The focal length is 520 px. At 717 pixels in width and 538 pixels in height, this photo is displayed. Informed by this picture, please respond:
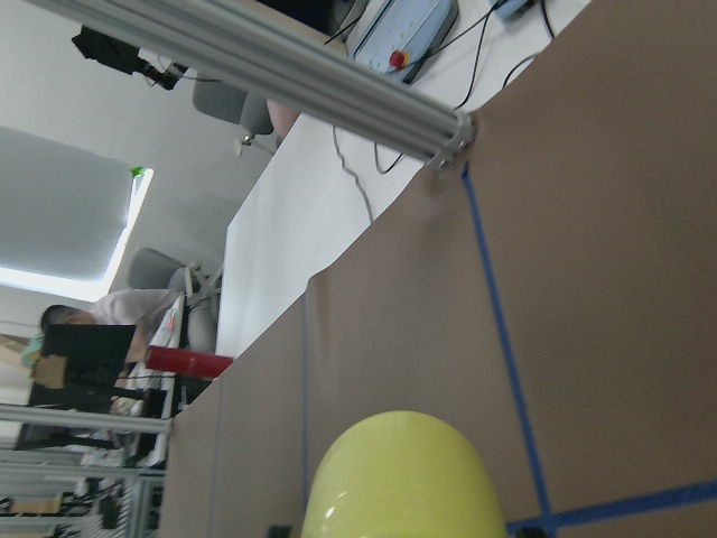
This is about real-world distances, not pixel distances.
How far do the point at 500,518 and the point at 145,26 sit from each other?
44.8 cm

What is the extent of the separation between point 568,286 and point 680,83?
0.559 ft

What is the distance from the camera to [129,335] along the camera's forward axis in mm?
2120

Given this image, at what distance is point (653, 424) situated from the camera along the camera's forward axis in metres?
0.343

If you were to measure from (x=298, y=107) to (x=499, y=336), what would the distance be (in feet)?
0.962

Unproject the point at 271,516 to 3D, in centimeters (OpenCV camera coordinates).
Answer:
(-13.4, 37.9, 78.8)

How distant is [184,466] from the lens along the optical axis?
4.122ft

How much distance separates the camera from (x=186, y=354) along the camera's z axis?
1.385 meters

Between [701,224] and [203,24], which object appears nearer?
[701,224]

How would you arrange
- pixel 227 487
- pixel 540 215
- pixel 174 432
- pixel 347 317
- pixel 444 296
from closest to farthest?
pixel 540 215, pixel 444 296, pixel 347 317, pixel 227 487, pixel 174 432

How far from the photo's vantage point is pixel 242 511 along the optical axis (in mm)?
888

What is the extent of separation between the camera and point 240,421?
993 millimetres

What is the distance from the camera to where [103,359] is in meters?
2.140

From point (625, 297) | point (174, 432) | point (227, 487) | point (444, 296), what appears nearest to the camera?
point (625, 297)

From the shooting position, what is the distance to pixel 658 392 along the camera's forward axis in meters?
0.345

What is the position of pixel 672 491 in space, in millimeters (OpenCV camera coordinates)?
(196, 141, 323)

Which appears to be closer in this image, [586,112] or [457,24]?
[586,112]

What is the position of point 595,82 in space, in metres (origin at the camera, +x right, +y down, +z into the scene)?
(0.204, -0.160, 0.447)

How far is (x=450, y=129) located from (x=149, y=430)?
122.0cm

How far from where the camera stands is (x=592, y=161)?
1.418 feet

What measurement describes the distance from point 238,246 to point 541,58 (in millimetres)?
1303

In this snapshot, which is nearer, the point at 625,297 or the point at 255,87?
the point at 625,297

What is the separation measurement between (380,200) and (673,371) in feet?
2.144
